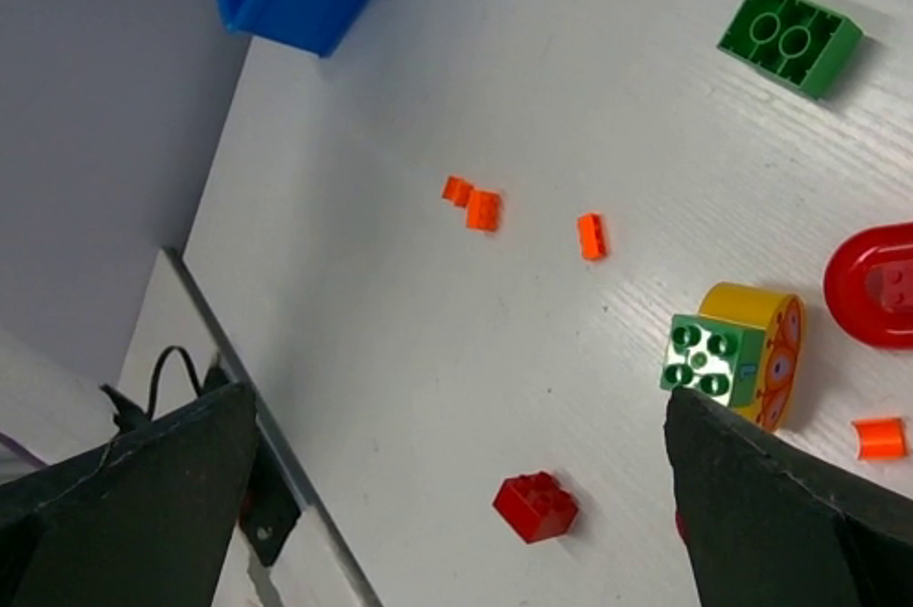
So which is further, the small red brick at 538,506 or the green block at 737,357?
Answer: The small red brick sits farther back.
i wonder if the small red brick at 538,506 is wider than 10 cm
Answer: nope
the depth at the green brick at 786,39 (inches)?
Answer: I'd estimate 11.9 in.
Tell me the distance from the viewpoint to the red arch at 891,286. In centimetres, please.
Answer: 27.2 cm from the camera.
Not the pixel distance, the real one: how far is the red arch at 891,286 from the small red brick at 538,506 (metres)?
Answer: It comes to 0.199 m.
